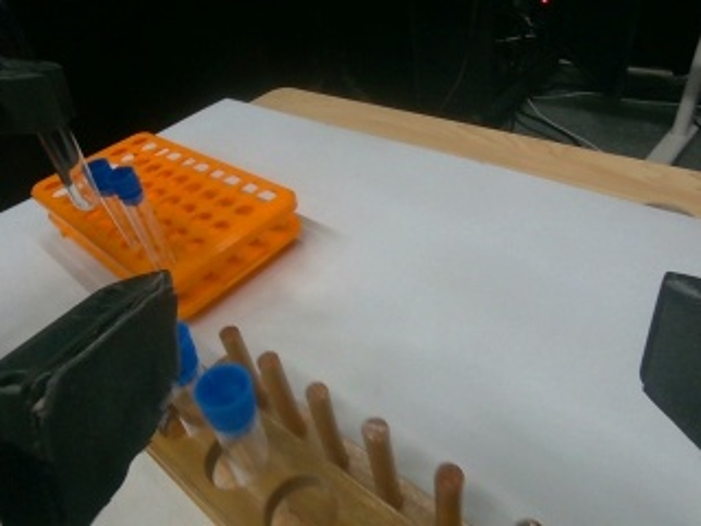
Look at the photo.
To pick up the blue cap @ (224, 395), how wide is it across? Measure in meters. Use a full sentence. Width-wise, the blue cap @ (224, 395) comes in at 0.016 m.
In this picture, how far from the camera is the blue cap @ (224, 395)? Measure in meters. Use a full sentence. The estimated depth of the blue cap @ (224, 395) from the camera is 0.136 m.
which is deeper the orange rack or the blue-capped tube @ (123, 180)
Use a full sentence. As for the orange rack and the blue-capped tube @ (123, 180), the farther away is the orange rack.
what is distance between the blue-capped tube @ (123, 180) and the orange rack @ (224, 211)
Measure in meters. Use a full sentence. In the real scene, the blue-capped tube @ (123, 180) and the orange rack @ (224, 211) are separated by 0.094 m, point to point.
